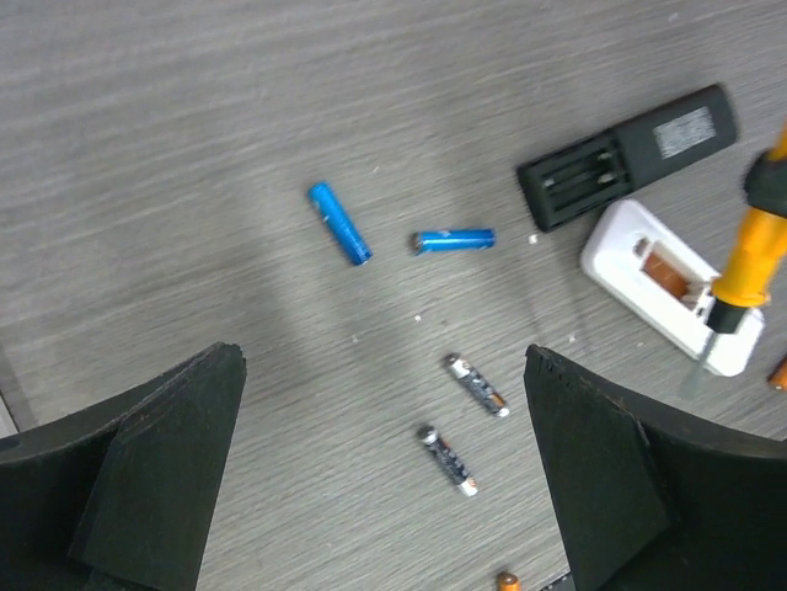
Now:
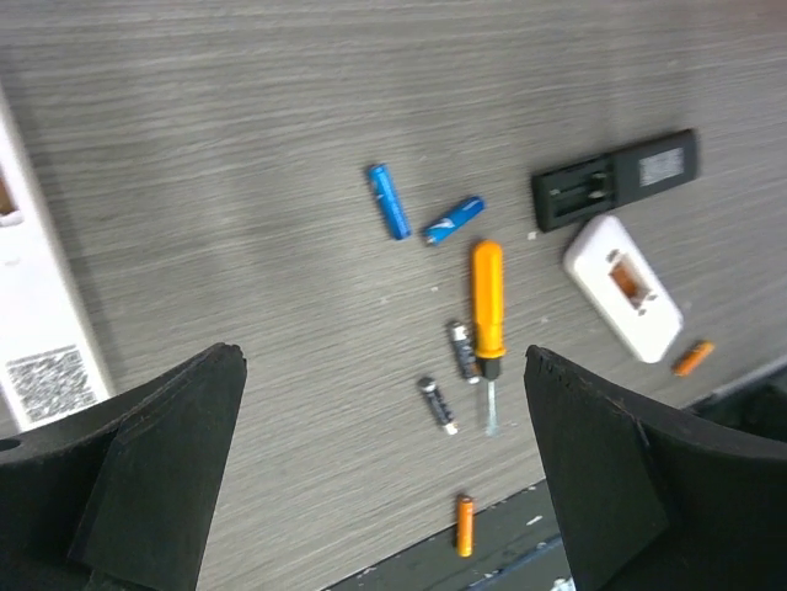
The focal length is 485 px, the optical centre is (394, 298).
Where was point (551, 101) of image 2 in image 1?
[525, 83]
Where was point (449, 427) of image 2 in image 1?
[466, 487]
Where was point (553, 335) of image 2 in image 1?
[588, 356]
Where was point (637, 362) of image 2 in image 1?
[713, 377]
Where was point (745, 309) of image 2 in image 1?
out of view
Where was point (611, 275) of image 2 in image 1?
[646, 270]
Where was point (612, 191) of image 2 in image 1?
[625, 170]
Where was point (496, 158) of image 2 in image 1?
[467, 156]
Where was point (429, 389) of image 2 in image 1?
[430, 440]
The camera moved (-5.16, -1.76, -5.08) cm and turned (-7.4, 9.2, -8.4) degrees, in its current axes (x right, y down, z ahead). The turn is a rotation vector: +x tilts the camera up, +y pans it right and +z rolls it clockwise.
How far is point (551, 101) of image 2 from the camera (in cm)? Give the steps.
Same point in image 1: (525, 83)
Lens distortion: small
With the camera's turn undone = (525, 83) rotated by (7.4, -9.2, 8.4) degrees = (485, 30)
Parallax in y = 30 − 101 = -71 px
Pixels from centre = 30 − 298 = -268 px
Depth = (focal length × move down − pixels from centre × move ahead) ÷ parallax = (485 × (-1.76) − (-268) × (-5.08)) ÷ (-71) = (-853.6 − 1361.44) ÷ (-71) = -2215.04 ÷ (-71) = 31.2 cm
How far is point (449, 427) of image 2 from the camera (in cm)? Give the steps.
Same point in image 1: (466, 487)
Lens distortion: small
With the camera's turn undone = (466, 487) rotated by (7.4, -9.2, 8.4) degrees = (364, 419)
Parallax in x = 364 − 449 = -85 px
Pixels from centre = 364 − 394 = -30 px
Depth = (focal length × move right − pixels from centre × move ahead) ÷ parallax = (485 × (-5.16) − (-30) × (-5.08)) ÷ (-85) = (-2502.6 − 152.4) ÷ (-85) = -2655 ÷ (-85) = 31.2 cm
